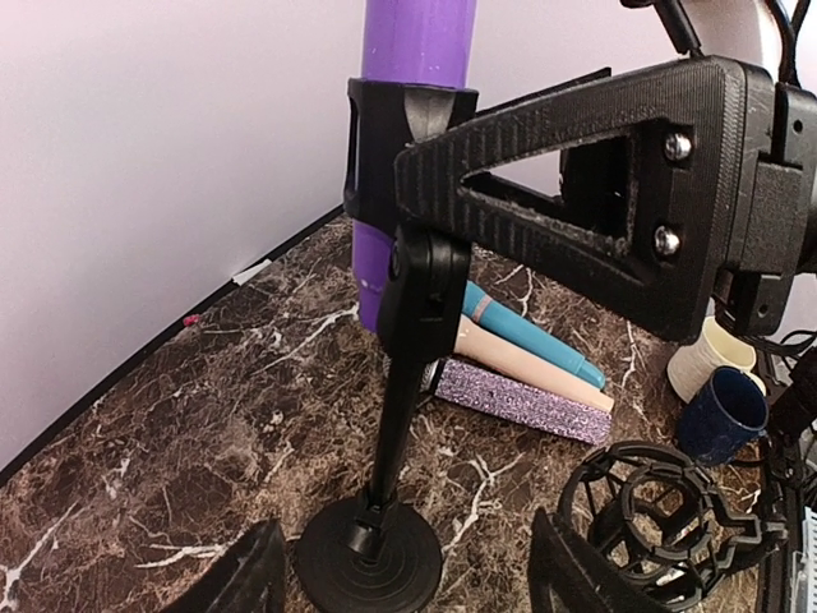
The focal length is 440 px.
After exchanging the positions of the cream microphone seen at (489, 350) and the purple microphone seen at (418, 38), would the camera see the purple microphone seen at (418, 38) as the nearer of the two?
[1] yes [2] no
2
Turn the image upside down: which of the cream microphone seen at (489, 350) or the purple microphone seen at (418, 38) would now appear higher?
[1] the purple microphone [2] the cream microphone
2
